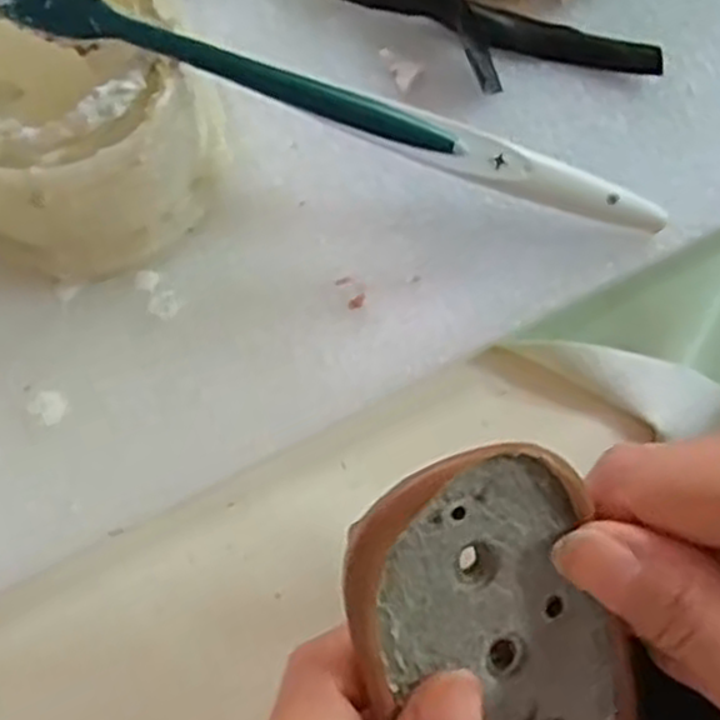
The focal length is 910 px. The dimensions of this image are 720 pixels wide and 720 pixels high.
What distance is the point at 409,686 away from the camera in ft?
0.59

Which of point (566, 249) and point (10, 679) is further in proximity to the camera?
point (566, 249)

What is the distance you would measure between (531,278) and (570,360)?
26 millimetres

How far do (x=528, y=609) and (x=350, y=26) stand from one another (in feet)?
0.64

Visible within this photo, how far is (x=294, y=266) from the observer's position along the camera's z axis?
26.0 centimetres

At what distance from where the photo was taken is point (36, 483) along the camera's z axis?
0.780 feet

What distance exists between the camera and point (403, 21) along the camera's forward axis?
0.29 m

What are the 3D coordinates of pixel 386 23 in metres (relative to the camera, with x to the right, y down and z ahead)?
(0.009, -0.108, 0.291)

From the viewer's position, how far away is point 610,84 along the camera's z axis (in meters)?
0.28

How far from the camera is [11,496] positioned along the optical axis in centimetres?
23.7

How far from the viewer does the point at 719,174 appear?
0.890 feet

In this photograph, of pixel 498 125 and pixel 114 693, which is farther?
pixel 498 125

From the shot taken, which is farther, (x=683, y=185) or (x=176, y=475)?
(x=683, y=185)

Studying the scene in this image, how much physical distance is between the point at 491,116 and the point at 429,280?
0.06 meters

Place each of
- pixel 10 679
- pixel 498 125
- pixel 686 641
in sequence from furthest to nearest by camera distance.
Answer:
pixel 498 125, pixel 10 679, pixel 686 641

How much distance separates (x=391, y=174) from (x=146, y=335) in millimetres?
85

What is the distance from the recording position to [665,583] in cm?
17.7

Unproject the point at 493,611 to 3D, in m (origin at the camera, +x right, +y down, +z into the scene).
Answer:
(0.027, 0.050, 0.183)

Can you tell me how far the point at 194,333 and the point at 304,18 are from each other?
117 mm

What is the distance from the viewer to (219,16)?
301mm

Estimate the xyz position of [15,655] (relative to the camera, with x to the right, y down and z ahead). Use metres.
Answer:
(-0.083, 0.071, 0.227)

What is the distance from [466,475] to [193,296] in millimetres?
112

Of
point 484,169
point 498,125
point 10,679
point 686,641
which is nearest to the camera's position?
point 686,641
